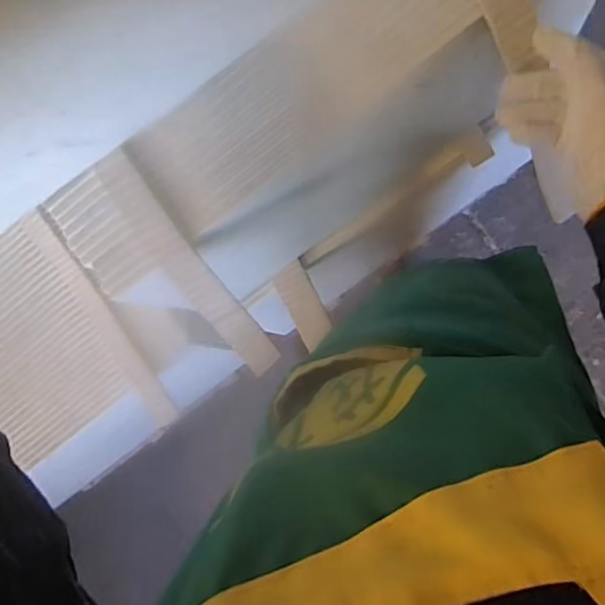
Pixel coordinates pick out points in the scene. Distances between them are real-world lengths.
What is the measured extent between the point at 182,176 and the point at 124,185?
60 mm

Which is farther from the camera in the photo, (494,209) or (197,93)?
(494,209)

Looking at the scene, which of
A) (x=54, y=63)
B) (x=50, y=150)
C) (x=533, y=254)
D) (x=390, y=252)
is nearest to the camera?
(x=54, y=63)

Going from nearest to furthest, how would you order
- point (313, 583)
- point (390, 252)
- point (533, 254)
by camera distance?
point (313, 583) < point (533, 254) < point (390, 252)

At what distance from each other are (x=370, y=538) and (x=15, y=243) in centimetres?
81.3

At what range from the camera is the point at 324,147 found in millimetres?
561

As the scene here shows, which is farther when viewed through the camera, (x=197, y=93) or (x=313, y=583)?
(x=197, y=93)

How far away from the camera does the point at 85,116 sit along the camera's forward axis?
17.78 inches

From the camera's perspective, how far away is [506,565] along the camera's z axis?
20.4 cm

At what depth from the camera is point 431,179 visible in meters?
0.80

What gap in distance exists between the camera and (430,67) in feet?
1.72

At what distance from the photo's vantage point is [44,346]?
898 mm

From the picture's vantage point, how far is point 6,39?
369 millimetres

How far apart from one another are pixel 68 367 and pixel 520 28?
0.81 metres

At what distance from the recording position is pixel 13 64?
15.18 inches

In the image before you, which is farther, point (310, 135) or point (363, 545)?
point (310, 135)

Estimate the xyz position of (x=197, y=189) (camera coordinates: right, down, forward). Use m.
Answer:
(-0.100, -0.108, 0.524)

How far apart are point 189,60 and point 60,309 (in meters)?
0.56

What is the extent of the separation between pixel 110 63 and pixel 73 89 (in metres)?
0.04

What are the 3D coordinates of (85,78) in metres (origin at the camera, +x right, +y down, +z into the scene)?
(-0.168, -0.173, 0.427)

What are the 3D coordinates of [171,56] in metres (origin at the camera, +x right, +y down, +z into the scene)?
(-0.111, -0.207, 0.465)

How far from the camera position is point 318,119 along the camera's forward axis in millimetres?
537

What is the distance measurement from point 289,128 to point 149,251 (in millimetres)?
182
